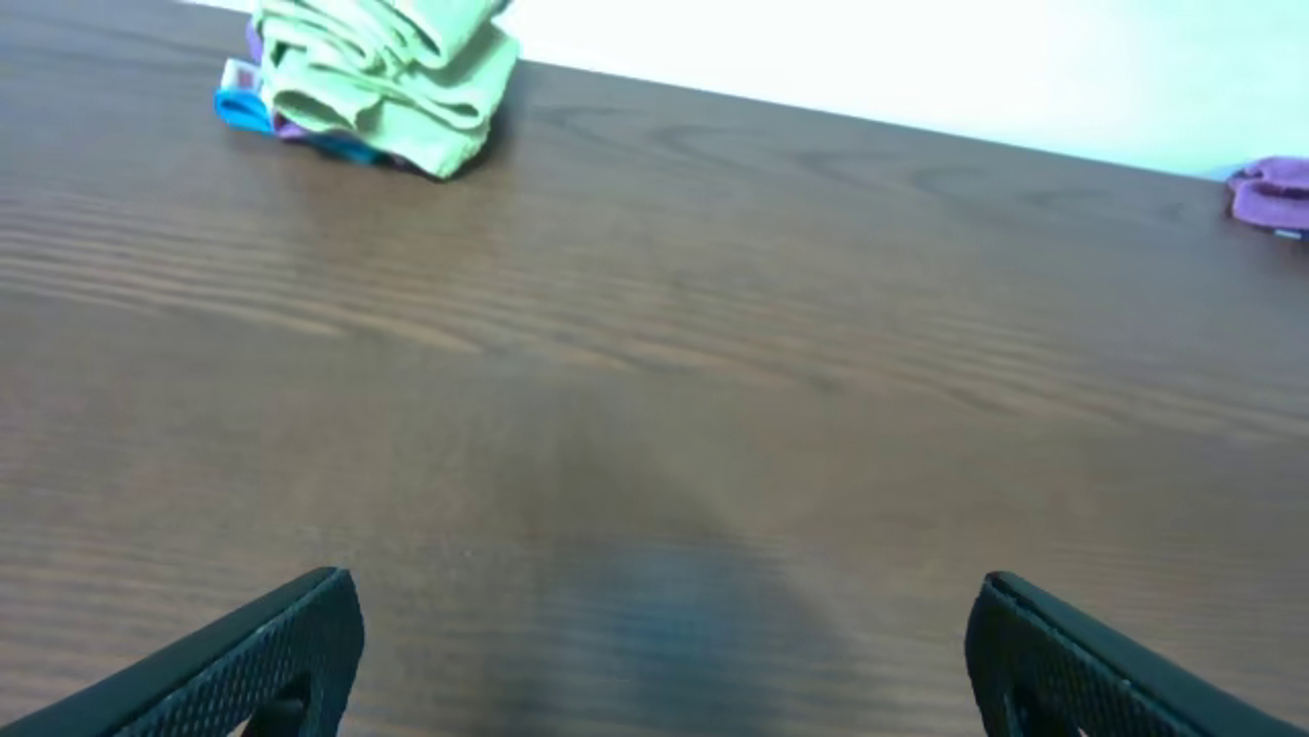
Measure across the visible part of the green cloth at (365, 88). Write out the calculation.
Real size ≈ 12.8 cm
Endpoints: (268, 88), (506, 88)
Size in pixels = 506 - 268 = 238 px
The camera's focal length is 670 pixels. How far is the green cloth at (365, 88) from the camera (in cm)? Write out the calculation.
Distance = focal length · real size / size in pixels = 670 · 12.8 / 238 = 36.0 cm
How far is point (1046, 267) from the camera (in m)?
0.465
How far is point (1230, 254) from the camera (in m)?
0.535
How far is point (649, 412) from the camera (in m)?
0.302
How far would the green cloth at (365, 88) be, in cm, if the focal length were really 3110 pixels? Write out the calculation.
Distance = focal length · real size / size in pixels = 3110 · 12.8 / 238 = 167.3 cm
